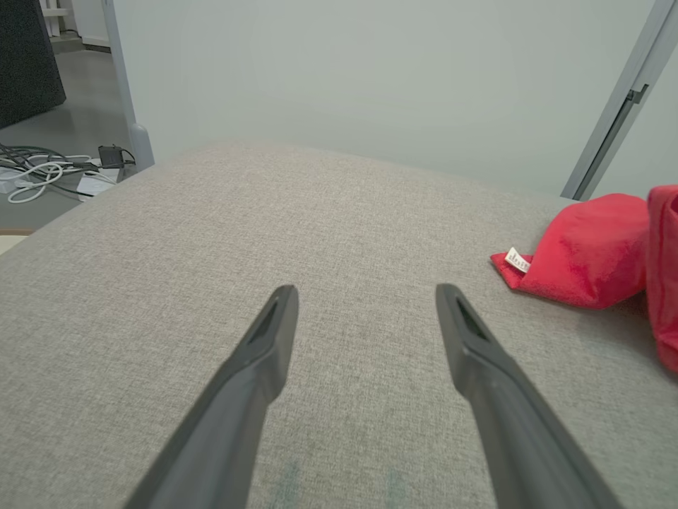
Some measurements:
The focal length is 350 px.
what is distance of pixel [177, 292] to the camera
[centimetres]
22.9 cm
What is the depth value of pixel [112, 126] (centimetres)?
143.8 cm
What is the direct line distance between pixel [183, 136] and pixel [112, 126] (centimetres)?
82.5 cm
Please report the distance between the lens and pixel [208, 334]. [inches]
8.1 in
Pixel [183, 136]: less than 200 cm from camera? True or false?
True
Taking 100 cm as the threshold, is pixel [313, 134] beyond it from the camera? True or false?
False
